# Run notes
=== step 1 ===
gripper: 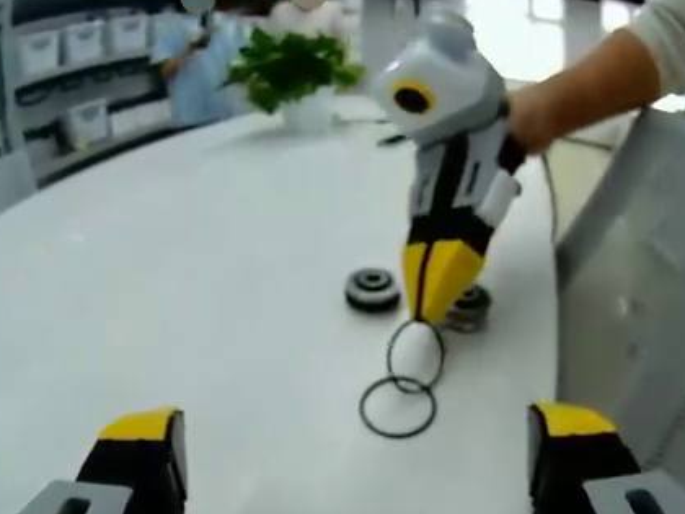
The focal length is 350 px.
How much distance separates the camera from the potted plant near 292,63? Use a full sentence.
From the viewpoint of this photo, the potted plant near 292,63 is 0.769m away.
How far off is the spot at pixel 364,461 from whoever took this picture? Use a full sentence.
The distance from the camera to the spot at pixel 364,461 is 0.157m.
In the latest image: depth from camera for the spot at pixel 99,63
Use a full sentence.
The distance between the lens and the spot at pixel 99,63 is 1.515m.
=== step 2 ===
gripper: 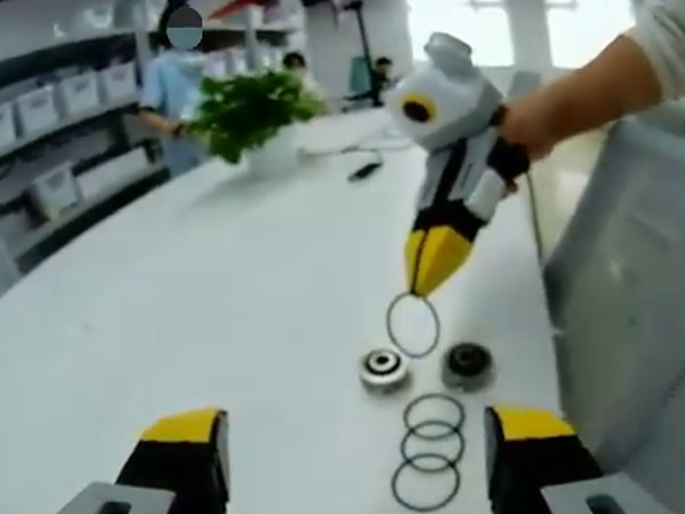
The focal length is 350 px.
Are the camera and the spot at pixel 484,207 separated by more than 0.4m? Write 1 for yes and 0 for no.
0
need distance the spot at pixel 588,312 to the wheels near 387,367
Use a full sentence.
A string stretched from the spot at pixel 588,312 to the wheels near 387,367 would measure 0.201m.
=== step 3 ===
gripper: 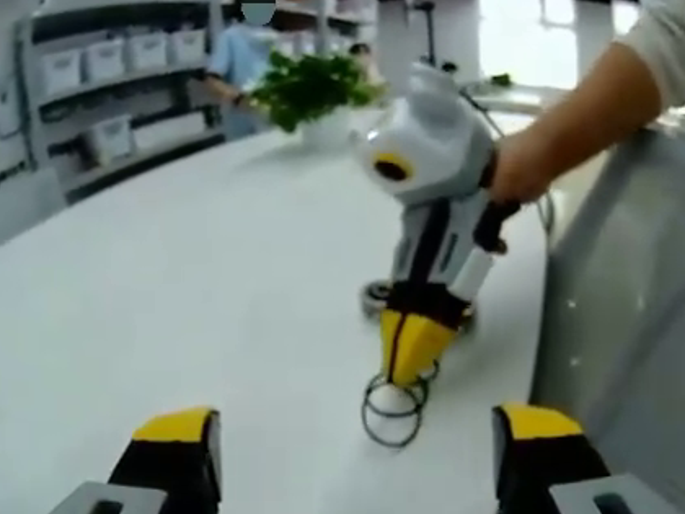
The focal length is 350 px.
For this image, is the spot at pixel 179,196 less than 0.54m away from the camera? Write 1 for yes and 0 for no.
0
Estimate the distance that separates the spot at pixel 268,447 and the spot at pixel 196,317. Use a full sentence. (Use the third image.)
The direct distance between the spot at pixel 268,447 and the spot at pixel 196,317 works out to 0.175m.
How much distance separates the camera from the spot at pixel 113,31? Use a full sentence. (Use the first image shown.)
The estimated depth of the spot at pixel 113,31 from the camera is 1.478m.
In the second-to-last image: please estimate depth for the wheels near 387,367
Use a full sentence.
The range from the camera to the wheels near 387,367 is 0.261m.
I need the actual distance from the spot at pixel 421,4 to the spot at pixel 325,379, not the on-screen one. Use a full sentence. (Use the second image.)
The estimated distance from the spot at pixel 325,379 to the spot at pixel 421,4 is 5.359m.
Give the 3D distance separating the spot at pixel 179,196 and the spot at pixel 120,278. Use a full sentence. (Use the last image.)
Taking depth into account, the spot at pixel 179,196 and the spot at pixel 120,278 are 0.363m apart.
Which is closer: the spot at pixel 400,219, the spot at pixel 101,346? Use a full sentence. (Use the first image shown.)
For the spot at pixel 400,219 versus the spot at pixel 101,346, closer to the camera is the spot at pixel 101,346.
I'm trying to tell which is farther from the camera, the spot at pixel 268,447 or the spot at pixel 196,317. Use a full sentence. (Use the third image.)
Comparing how far the spot at pixel 268,447 and the spot at pixel 196,317 are from the camera, the farther is the spot at pixel 196,317.
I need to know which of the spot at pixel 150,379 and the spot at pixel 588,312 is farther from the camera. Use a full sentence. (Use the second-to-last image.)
Of the spot at pixel 150,379 and the spot at pixel 588,312, the one farther from the camera is the spot at pixel 150,379.
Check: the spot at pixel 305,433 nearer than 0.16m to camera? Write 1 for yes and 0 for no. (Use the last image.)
0
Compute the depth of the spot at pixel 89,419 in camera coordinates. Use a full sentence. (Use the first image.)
The spot at pixel 89,419 appears at a camera distance of 0.166m.
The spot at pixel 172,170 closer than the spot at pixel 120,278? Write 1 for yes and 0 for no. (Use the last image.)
0
